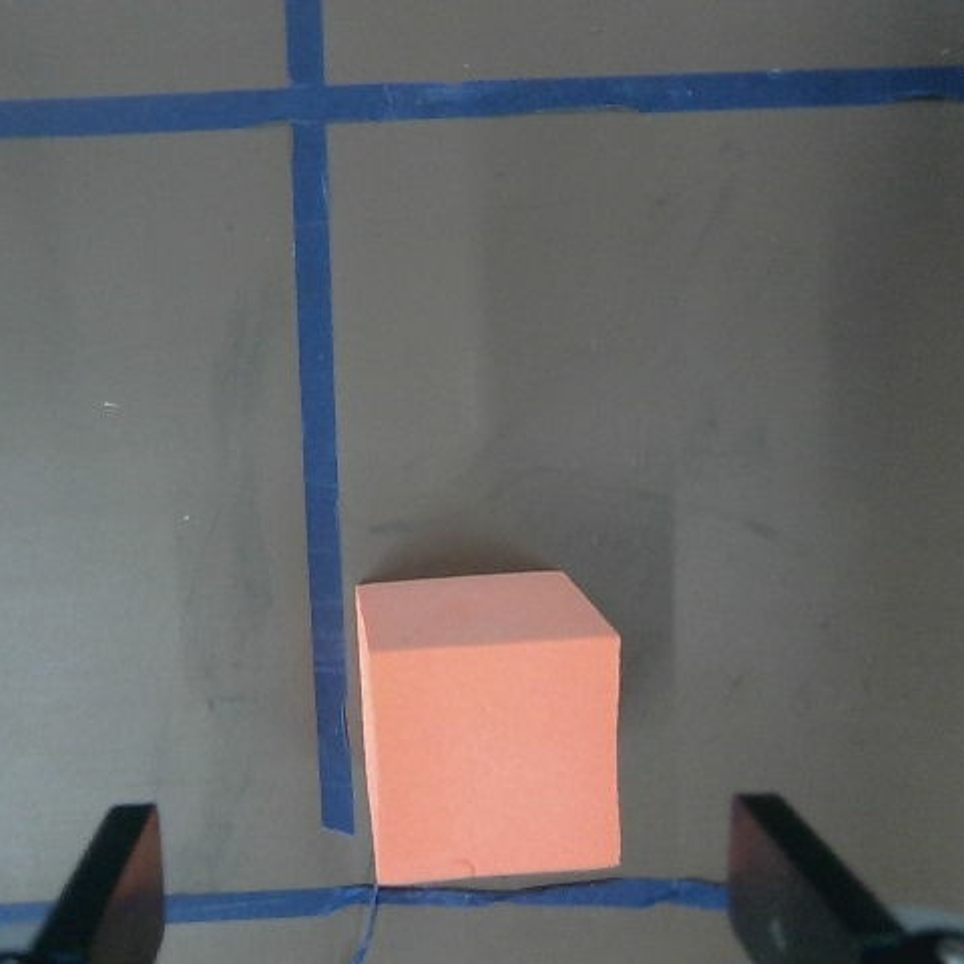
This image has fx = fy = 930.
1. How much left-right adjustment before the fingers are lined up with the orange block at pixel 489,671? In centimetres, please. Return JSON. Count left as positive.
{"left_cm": -1.6}
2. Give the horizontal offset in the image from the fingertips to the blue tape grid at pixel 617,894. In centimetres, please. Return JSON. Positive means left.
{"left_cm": -6.6}
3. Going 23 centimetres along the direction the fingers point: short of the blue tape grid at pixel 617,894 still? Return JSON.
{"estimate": false}
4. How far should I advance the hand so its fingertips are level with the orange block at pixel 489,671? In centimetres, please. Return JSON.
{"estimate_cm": 6.4}
